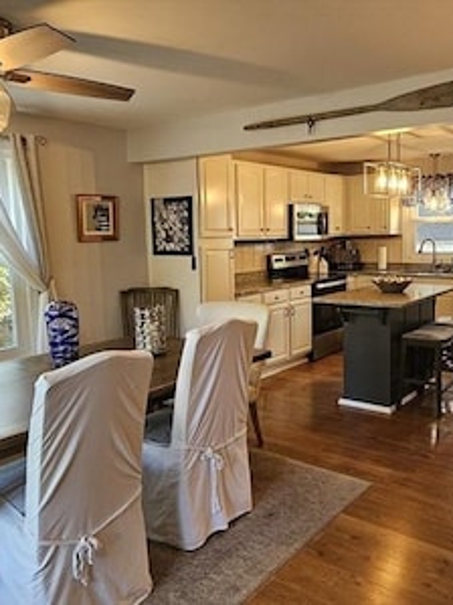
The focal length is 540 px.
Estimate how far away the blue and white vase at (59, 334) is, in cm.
265.8
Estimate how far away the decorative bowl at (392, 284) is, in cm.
437.5
